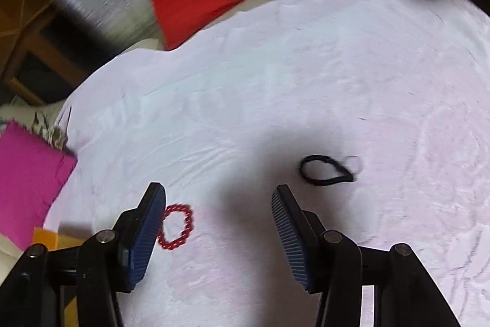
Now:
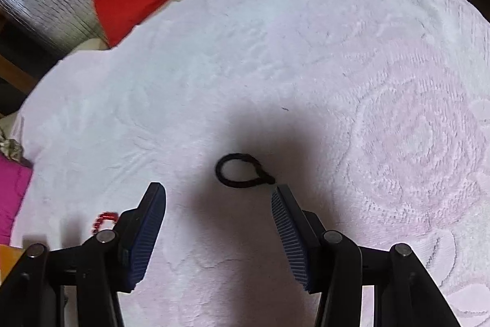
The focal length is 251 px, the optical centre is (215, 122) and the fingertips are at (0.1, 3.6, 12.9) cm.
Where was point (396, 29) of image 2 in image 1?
[451, 57]
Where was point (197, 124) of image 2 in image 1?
[279, 127]
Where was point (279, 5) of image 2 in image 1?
[351, 26]
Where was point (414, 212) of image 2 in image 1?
[463, 209]
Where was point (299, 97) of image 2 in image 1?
[374, 110]
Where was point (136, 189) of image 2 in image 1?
[211, 184]
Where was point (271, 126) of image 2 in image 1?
[349, 132]
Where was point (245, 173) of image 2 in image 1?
[325, 172]
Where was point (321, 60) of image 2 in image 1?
[391, 79]
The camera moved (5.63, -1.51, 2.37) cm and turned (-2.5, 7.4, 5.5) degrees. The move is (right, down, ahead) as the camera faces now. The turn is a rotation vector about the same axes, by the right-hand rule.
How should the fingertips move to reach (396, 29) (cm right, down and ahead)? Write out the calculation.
In image 1: (451, 57)
Lens distortion: too large to triangulate
Estimated depth ≈ 18.7 cm
Right of the camera ≈ 17.8 cm
Down from the camera ≈ -9.2 cm
Offset = (right, down, depth) - fingertips = (17.8, -9.2, 18.7) - (0.1, 3.6, 12.9) = (17.7, -12.8, 5.8) cm
Between the fingers? no
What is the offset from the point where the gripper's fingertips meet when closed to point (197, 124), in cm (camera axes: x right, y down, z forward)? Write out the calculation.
In image 1: (279, 127)
Lens distortion: small
Without the rotation = (279, 127) rotated by (2.5, -7.4, -5.5) degrees = (245, 112)
Shift in x = 245 - 197 = 48 px
Pixels from centre = 245 - 215 = 30 px
Depth = (focal length * move right - pixels from centre * move ahead) / shift = (251 * 5.63 - 30 * 2.37) / 48 = (1413.13 - 71.1) / 48 = 1342.03 / 48 = 28.0 cm
Right of the camera = (x - centre x) * depth / focal length = (197 - 215) * 28.0 / 251 = -2.0 cm
Down from the camera = (y - centre y) * depth / focal length = (124 - 122) * 28.0 / 251 = 0.2 cm
Offset = (right, down, depth) - fingertips = (-2.0, 0.2, 28.0) - (0.1, 3.6, 12.9) = (-2.1, -3.4, 15.1) cm
Between the fingers? no
